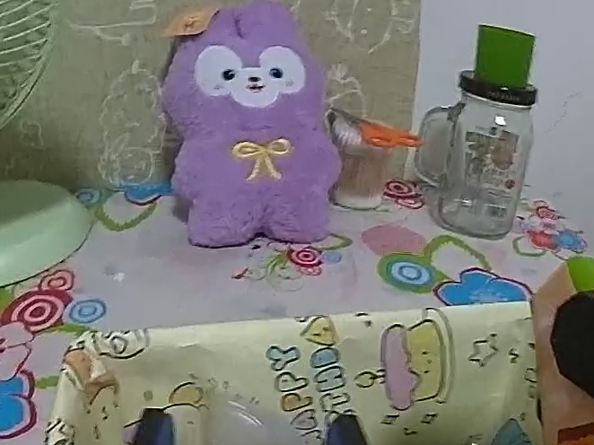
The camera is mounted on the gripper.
Centring the pale yellow cartoon-print fabric box at column 418, row 374 horizontally in the photo means moving it to the left.
The way the purple plush toy must go, vertically in the frame, to land at the pale yellow cartoon-print fabric box at column 418, row 374 is down.
The horizontal direction the purple plush toy must move in the image to reach the pale yellow cartoon-print fabric box at column 418, row 374 is right.
the depth move for the purple plush toy to reach the pale yellow cartoon-print fabric box at column 418, row 374, relative to the camera, is closer
